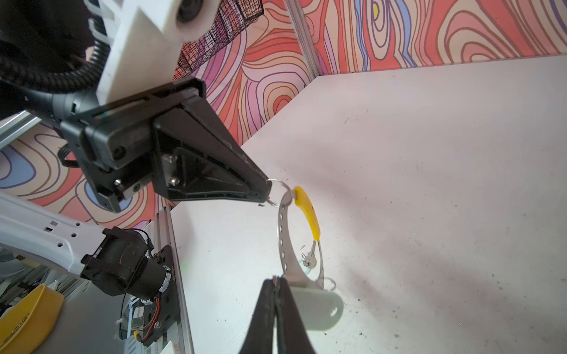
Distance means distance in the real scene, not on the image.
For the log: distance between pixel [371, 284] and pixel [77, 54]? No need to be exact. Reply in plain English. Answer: Approximately 34cm.
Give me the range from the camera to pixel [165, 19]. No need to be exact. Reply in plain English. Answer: Pixel [165, 19] sits about 8cm away.
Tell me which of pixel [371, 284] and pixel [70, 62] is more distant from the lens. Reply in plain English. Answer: Probably pixel [371, 284].
